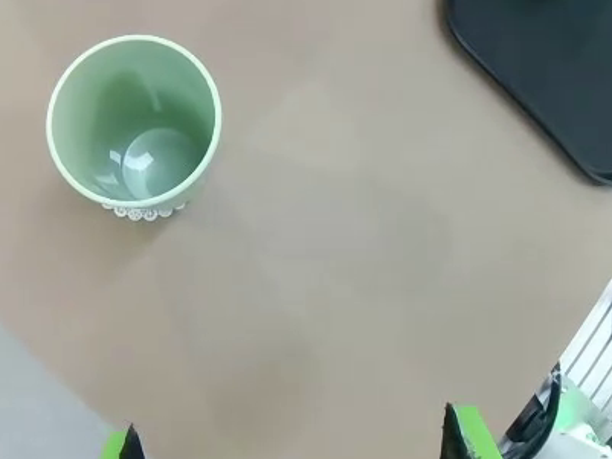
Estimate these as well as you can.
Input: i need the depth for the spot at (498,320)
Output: 454 millimetres
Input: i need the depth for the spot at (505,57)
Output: 462 millimetres
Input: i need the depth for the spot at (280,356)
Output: 421 millimetres
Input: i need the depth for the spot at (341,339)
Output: 430 millimetres
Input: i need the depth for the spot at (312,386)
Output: 425 millimetres
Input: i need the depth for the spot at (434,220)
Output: 447 millimetres
